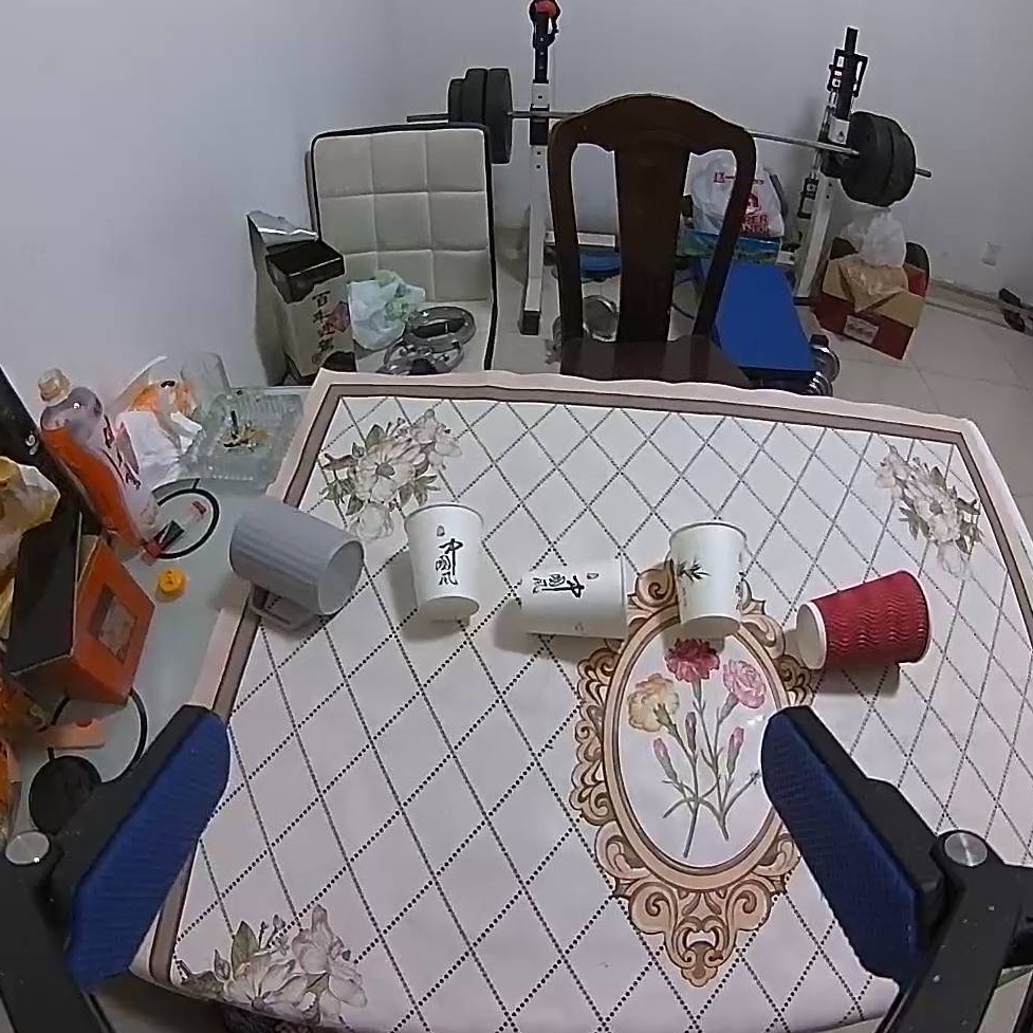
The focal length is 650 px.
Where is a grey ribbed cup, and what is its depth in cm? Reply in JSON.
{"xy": [283, 550], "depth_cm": 55.1}
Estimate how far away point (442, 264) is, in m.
1.41
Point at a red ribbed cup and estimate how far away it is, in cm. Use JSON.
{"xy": [877, 622], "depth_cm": 48.5}
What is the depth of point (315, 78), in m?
1.22
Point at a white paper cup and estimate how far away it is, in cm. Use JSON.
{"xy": [706, 554], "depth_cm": 54.7}
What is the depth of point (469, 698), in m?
0.54
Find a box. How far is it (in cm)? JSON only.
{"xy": [888, 326], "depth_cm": 192.6}
